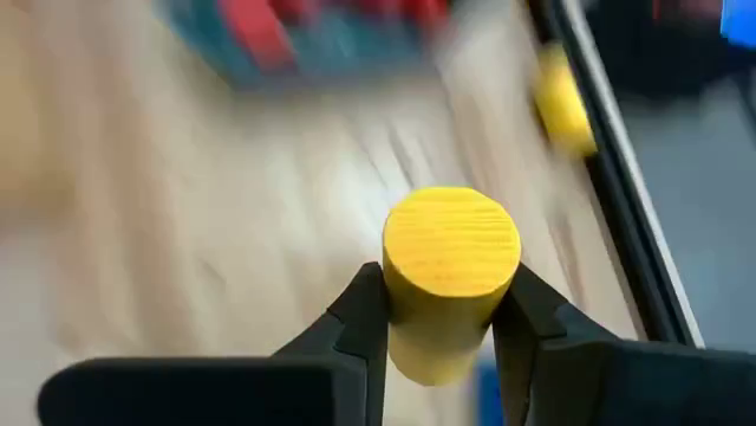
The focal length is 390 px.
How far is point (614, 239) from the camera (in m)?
0.301
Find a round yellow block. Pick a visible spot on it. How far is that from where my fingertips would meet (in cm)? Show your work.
Where the fingertips would meet: pixel (420, 282), depth ≈ 10.9 cm
Round yellow block: pixel (450, 251), depth ≈ 8.1 cm
Ahead = object depth - fingertip depth = 8.1 - 10.9 = -2.8 cm
Right of the fingertips ≈ 0.4 cm
Down from the fingertips ≈ -1.1 cm
Total distance = sqrt(ahead^2 + right^2 + down^2) = sqrt((-2.8)^2 + 0.4^2 + (-1.1)^2) = 3.0 cm
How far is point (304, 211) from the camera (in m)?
0.278
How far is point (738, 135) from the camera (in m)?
0.336
